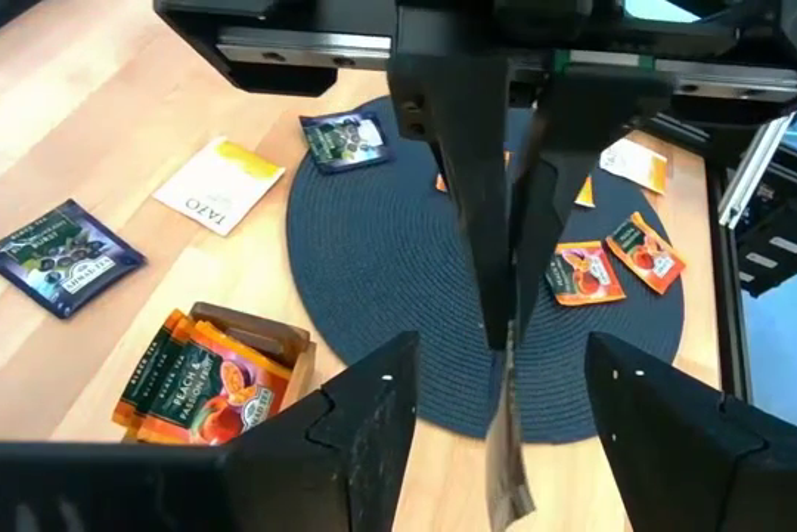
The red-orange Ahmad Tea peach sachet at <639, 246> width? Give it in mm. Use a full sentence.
To grasp the red-orange Ahmad Tea peach sachet at <639, 246>, the gripper must open about 75 mm.
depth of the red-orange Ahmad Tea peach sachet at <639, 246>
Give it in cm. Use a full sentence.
In camera coordinates, the red-orange Ahmad Tea peach sachet at <639, 246> has a depth of 48.7 cm.
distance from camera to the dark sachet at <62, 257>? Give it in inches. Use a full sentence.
Looking through the camera, the dark sachet at <62, 257> is about 12.9 in away.
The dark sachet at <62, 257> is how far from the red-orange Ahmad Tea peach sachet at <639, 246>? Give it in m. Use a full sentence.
In the real scene, the red-orange Ahmad Tea peach sachet at <639, 246> and the dark sachet at <62, 257> are separated by 0.491 m, point to point.
